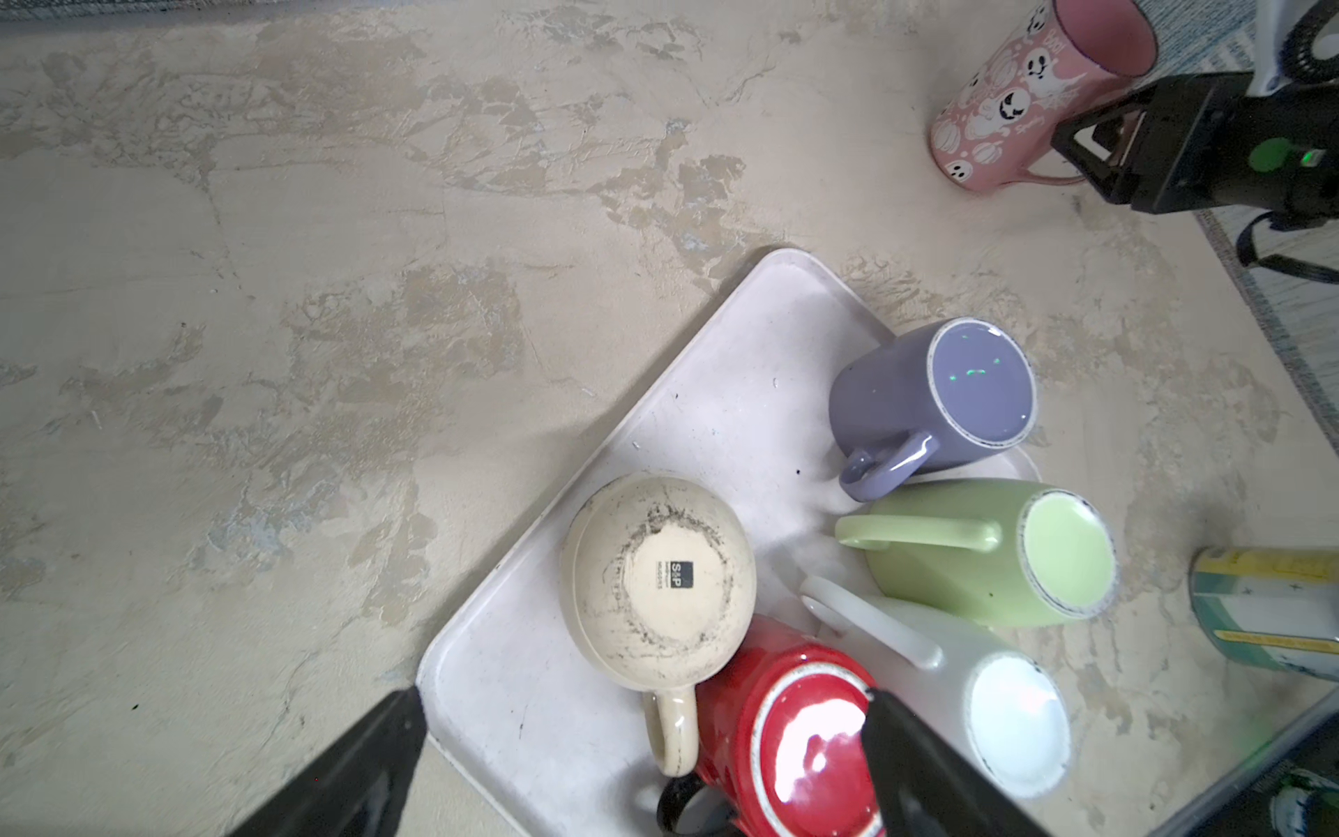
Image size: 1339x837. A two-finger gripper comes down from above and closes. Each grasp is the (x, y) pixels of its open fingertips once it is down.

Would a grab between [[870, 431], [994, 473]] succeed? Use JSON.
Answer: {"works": false, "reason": "blocked"}

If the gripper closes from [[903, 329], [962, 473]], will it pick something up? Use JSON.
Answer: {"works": true}

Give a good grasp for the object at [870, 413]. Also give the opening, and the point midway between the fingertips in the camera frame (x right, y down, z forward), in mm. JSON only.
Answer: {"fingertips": [[894, 331], [964, 472]], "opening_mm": 90, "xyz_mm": [178, -2, 291]}

